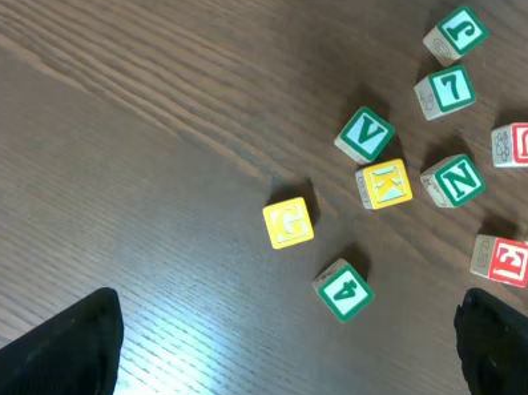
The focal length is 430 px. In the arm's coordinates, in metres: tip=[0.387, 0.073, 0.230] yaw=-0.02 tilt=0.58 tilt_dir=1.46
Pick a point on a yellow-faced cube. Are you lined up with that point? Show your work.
Yellow-faced cube: at (287, 222)
Spot straight below the gripper: (265, 242)
Error right in the picture ≈ 0.015 m
Error up in the picture ≈ 0.015 m
Picture right, in the arm's axes = (cos(yaw), sin(yaw)) = (cos(-0.02), sin(-0.02)) = (1.000, -0.020)
Picture up, in the arm's axes = (-sin(yaw), cos(yaw)) = (0.020, 1.000)
Move = error right × picture right + error up × picture up = 0.015 × (1.000, -0.020) + 0.015 × (0.020, 1.000) = (0.015, 0.015) m
New position = tip + move = (0.387, 0.073) + (0.015, 0.015) = (0.402, 0.088) m
Distance to move = √(0.015² + 0.015²) = 0.021 m
Lined up (within 0.02 m)? 0.021 ≥ 0.02, so no
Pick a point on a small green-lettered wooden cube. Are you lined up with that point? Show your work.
Small green-lettered wooden cube: at (341, 286)
Spot straight below the gripper: (265, 242)
Error right in the picture ≈ 0.053 m
Error up in the picture ≈ -0.028 m
Picture right, in the arm's axes = (cos(yaw), sin(yaw)) = (cos(-0.02), sin(-0.02)) = (1.000, -0.020)
Picture up, in the arm's axes = (-sin(yaw), cos(yaw)) = (0.020, 1.000)
Move = error right × picture right + error up × picture up = 0.053 × (1.000, -0.020) + (-0.028) × (0.020, 1.000) = (0.052, -0.029) m
New position = tip + move = (0.387, 0.073) + (0.052, -0.029) = (0.439, 0.044) m
Distance to move = √(0.052² + (-0.029)²) = 0.060 m
Lined up (within 0.02 m)? 0.060 ≥ 0.02, so no
